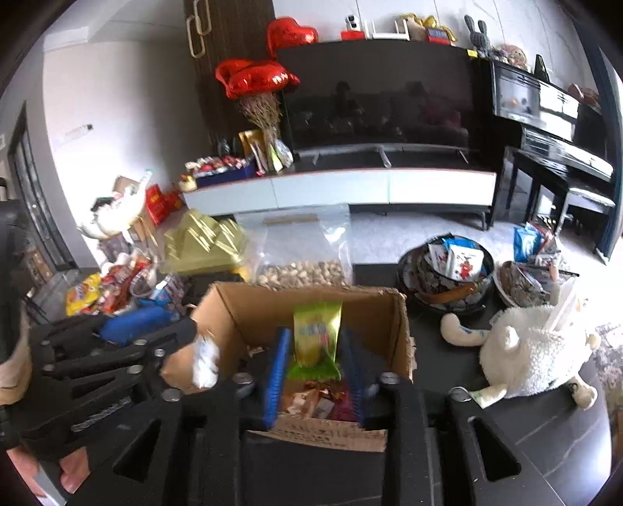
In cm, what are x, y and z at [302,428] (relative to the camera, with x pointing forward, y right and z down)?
(16.9, -1.1, 13.5)

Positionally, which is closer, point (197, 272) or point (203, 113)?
point (197, 272)

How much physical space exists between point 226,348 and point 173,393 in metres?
0.271

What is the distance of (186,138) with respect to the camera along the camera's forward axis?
2.537 m

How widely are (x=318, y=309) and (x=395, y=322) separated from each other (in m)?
0.151

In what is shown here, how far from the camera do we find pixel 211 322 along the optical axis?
28.4 cm

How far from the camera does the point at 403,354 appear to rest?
20.2cm

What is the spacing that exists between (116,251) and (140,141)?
4.204ft

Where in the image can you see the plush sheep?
[534,350]

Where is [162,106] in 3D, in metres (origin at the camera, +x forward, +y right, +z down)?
(1.981, -1.874, -1.979)

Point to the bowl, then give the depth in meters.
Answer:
(444, 299), 0.355 meters

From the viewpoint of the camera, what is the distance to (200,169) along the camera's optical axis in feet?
4.309

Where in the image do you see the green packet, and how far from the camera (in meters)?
(316, 338), 0.118 meters

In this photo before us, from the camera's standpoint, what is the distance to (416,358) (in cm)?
32.7

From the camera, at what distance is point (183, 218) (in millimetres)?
412

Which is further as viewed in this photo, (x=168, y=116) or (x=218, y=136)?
(x=168, y=116)

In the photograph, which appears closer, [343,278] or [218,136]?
[343,278]

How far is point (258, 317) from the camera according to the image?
319mm

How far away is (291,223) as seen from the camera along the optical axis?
39.9 centimetres

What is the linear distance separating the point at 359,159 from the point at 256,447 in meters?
1.397
